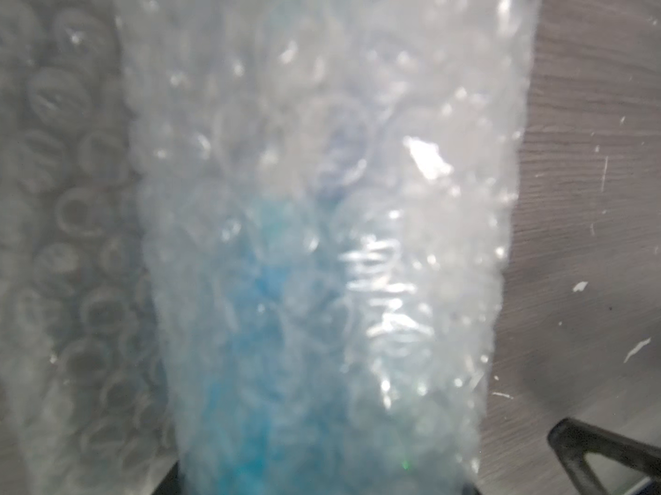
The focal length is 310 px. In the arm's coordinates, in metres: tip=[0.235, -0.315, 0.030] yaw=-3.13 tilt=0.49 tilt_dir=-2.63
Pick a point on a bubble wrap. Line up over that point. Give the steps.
Bubble wrap: pixel (16, 89)
Spot straight below the gripper: (285, 411)
Offset right in the picture ≈ -0.057 m
Offset up in the picture ≈ 0.090 m
Picture right, in the arm's axes = (cos(yaw), sin(yaw)) = (cos(-3.13), sin(-3.13)) = (-1.000, -0.012)
Picture up, in the arm's axes = (-sin(yaw), cos(yaw)) = (0.012, -1.000)
Move = offset right × picture right + offset up × picture up = -0.057 × (-1.000, -0.012) + 0.090 × (0.012, -1.000) = (0.058, -0.089) m
Goal = tip + move = (0.235, -0.315) + (0.058, -0.089) = (0.293, -0.404) m
Length of the move = √(0.058² + (-0.089)²) = 0.106 m
Lined up before moving (within 0.02 m)? 0.106 ≥ 0.02, so no
